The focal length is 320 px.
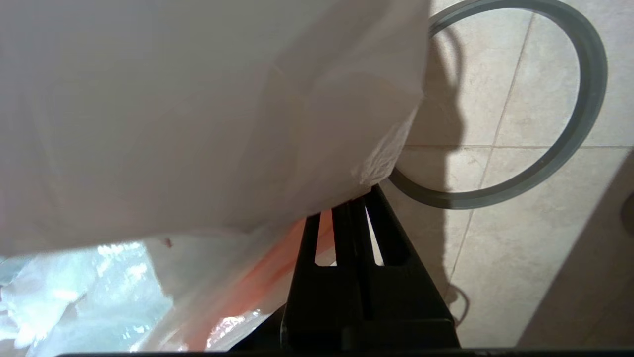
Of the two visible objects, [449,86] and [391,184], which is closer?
[449,86]

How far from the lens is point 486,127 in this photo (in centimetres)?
37.6

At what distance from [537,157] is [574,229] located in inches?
6.05

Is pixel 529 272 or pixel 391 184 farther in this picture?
pixel 529 272

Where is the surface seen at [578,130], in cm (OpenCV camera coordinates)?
(29.9, -5.7, 36.4)

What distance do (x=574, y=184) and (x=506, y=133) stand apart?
5.32 inches

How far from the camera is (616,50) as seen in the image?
1.085 feet

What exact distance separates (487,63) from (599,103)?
0.448ft

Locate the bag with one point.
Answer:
[198, 124]

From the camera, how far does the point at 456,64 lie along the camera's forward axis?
13.26 inches

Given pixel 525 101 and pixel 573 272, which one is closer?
pixel 525 101

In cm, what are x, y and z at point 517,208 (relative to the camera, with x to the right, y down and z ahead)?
(27.4, 3.9, 43.9)

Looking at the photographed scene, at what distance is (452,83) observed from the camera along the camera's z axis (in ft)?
1.140

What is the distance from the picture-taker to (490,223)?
0.456 meters

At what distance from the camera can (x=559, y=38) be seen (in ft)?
1.062

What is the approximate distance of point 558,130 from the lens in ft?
1.240

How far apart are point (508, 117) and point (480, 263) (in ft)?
0.802

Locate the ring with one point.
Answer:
[570,124]

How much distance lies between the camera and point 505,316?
0.571 m
